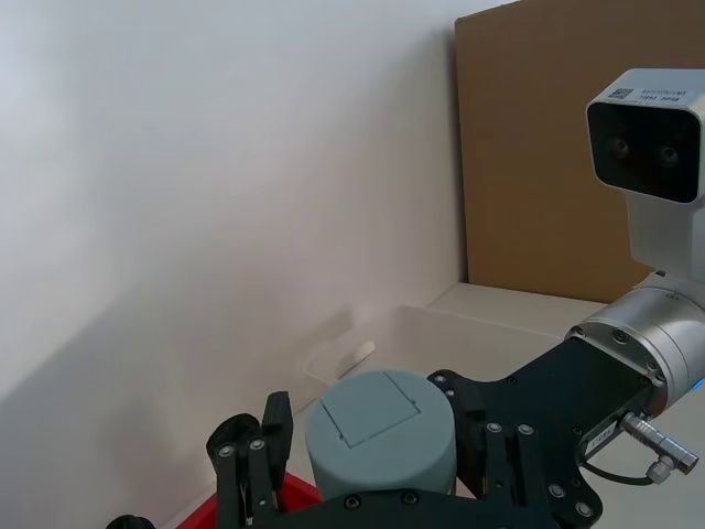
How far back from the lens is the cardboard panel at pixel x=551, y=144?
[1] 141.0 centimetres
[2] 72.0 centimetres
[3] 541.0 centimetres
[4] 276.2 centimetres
[2]
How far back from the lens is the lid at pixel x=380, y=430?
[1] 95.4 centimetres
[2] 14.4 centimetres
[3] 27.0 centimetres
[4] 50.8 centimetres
[2]
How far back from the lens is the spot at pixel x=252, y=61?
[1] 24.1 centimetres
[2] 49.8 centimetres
[2]
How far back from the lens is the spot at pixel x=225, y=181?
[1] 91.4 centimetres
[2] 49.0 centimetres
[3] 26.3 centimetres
[2]
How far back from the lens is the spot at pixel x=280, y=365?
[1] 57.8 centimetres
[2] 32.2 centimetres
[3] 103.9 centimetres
[1]
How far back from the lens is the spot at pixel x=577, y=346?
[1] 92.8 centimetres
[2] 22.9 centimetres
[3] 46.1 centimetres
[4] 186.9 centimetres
[2]
